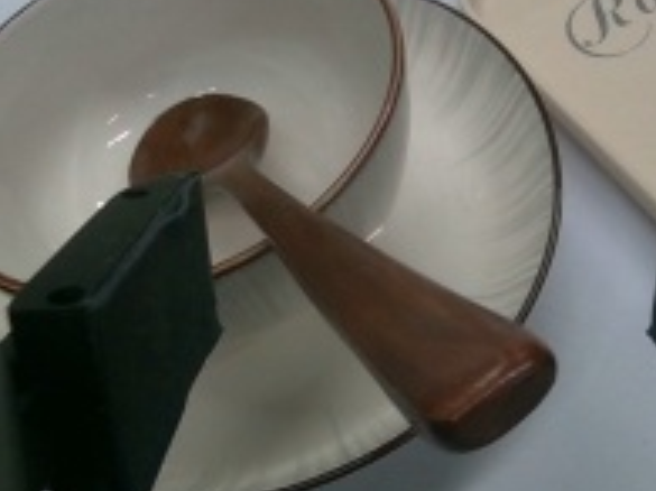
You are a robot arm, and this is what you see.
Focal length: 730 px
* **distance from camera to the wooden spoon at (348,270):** 10.8 cm.
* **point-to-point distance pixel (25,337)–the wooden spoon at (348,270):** 4.7 cm.
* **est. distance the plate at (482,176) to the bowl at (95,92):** 11.7 cm.
